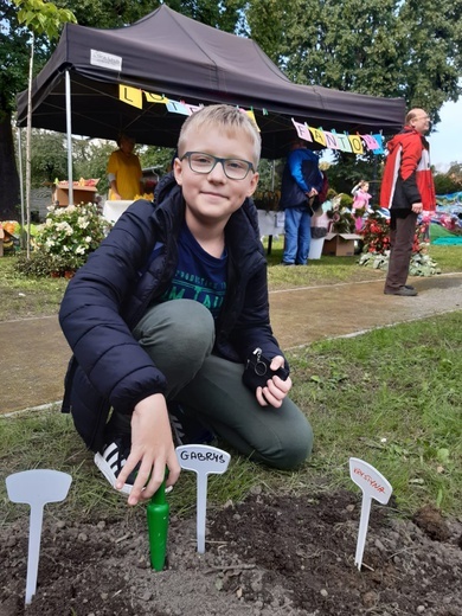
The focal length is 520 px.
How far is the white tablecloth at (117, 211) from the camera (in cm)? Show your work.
Opposite edges: (104, 203), (132, 203)
True size ≈ 35.6 cm
Apparent size = 132 − 104 = 28 px
Distance from the camera = focal length × true size ÷ apparent size = 520 × 35.6 ÷ 28 = 661.1 cm
